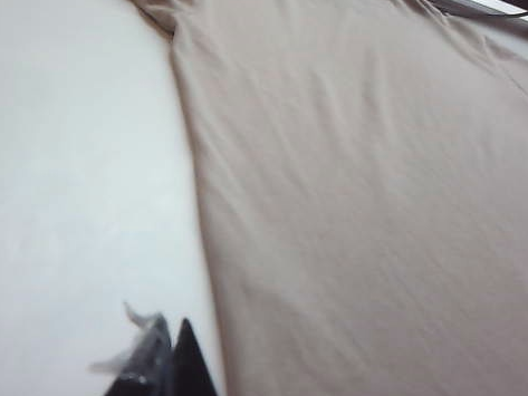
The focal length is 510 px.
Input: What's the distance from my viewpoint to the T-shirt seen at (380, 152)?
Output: 42.9 cm
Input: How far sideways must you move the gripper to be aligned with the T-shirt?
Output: Right 14.2 cm
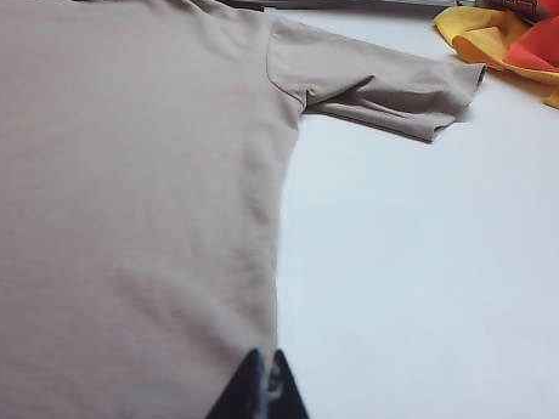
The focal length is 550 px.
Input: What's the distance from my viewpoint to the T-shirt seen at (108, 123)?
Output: 42.5 cm
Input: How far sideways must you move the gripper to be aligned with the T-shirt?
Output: Left 15.5 cm
